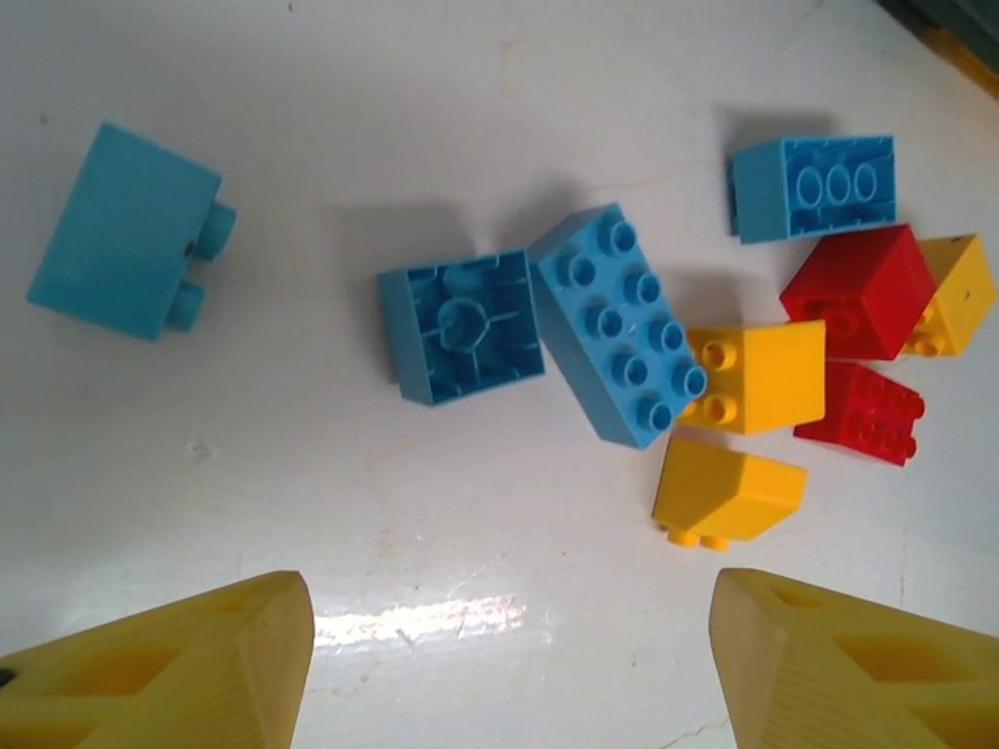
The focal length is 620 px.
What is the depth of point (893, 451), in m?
0.240
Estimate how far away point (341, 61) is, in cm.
14.5
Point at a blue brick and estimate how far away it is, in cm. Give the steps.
Position in the image: (796, 188)
Edge pixels: (808, 137), (817, 235)
Apparent size = √((817 − 808)² + (235 − 137)²) = 98 px
True size ≈ 3.2 cm
Distance from the camera = focal length × true size / apparent size = 620 × 3.2 / 98 = 20.2 cm
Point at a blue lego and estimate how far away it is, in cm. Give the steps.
Position in the image: (141, 217)
Edge pixels: (103, 325), (176, 155)
Apparent size = √((176 − 103)² + (325 − 155)²) = 185 px
True size ≈ 3.1 cm
Distance from the camera = focal length × true size / apparent size = 620 × 3.1 / 185 = 10.4 cm
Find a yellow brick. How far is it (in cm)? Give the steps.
Position in the image: (765, 370)
Edge pixels: (753, 328), (753, 433)
Apparent size = 433 − 328 = 105 px
True size ≈ 3.1 cm
Distance from the camera = focal length × true size / apparent size = 620 × 3.1 / 105 = 18.3 cm
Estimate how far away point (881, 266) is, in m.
0.207
